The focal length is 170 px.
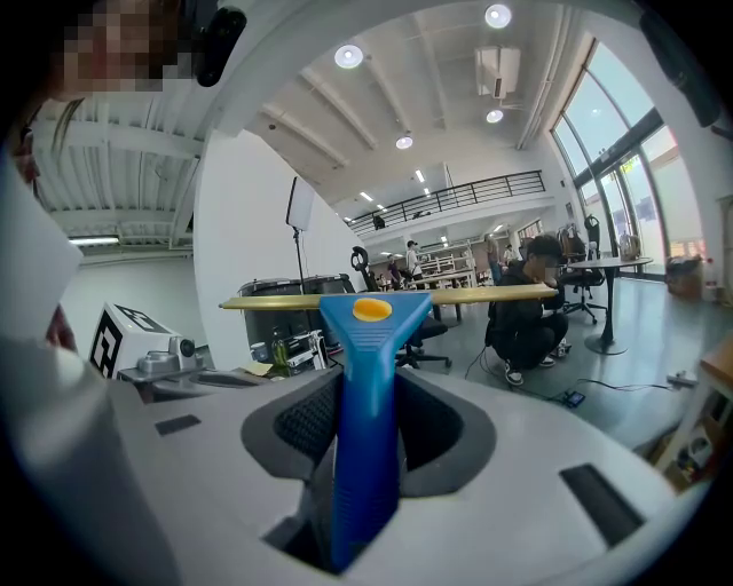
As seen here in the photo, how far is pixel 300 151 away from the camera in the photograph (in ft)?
16.515

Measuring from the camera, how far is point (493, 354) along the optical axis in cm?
143.2

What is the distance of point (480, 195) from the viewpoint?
471.2cm

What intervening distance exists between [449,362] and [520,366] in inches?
23.96

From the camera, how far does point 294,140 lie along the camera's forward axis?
4452 millimetres

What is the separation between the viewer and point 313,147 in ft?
16.295

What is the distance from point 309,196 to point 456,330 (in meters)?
2.475

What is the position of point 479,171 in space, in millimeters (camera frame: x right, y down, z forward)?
(3695, -3992, 4556)

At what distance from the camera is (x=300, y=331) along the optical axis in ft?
5.590

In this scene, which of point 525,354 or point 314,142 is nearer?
point 525,354

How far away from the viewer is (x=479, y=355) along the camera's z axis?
1482 mm

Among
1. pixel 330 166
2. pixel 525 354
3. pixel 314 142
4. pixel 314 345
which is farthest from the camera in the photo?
pixel 330 166

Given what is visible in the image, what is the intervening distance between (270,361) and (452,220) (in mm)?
5945

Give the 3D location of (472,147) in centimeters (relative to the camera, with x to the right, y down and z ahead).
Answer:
(349.4, -483.8, 434.2)

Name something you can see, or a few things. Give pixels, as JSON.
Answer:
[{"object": "handle", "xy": [364, 458]}]

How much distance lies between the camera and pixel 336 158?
567.1cm

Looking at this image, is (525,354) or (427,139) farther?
(427,139)

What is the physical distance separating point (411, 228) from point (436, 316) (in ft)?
14.237
